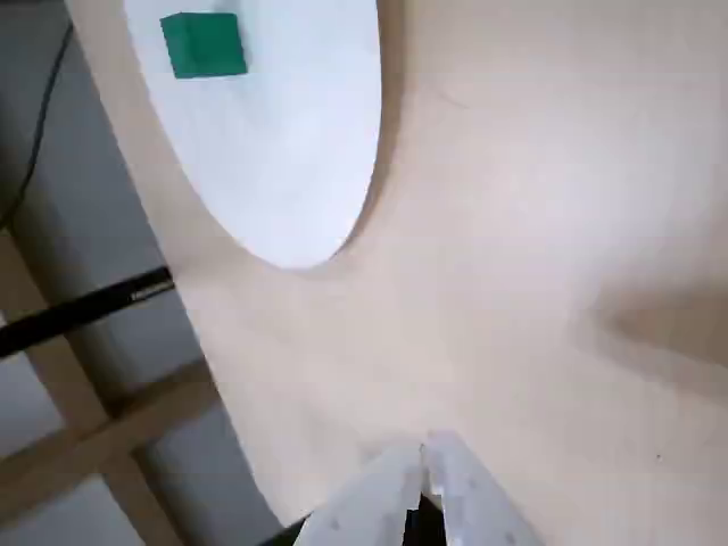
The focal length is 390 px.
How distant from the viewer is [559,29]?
0.094m

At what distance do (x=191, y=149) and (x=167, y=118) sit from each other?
0.023 m

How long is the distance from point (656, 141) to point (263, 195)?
14.4 cm

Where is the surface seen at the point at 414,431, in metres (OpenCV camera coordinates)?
(0.039, 0.063, 0.189)

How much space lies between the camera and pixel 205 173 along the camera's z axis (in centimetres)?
21.5

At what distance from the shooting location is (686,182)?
90 mm

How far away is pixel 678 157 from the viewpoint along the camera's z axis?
3.52 inches

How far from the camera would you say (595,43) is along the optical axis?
9.1 centimetres

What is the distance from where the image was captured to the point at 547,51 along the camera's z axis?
0.320ft

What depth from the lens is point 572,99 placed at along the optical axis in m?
0.098

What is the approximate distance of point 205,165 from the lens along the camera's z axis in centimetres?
21.1

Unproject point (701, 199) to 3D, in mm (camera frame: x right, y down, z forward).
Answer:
(85, -23, 90)

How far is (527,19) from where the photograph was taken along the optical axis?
9.7 cm

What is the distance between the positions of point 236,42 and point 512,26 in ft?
0.351

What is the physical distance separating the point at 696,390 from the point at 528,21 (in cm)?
10.6

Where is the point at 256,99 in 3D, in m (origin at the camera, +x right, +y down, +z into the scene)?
(-0.031, -0.082, 0.164)
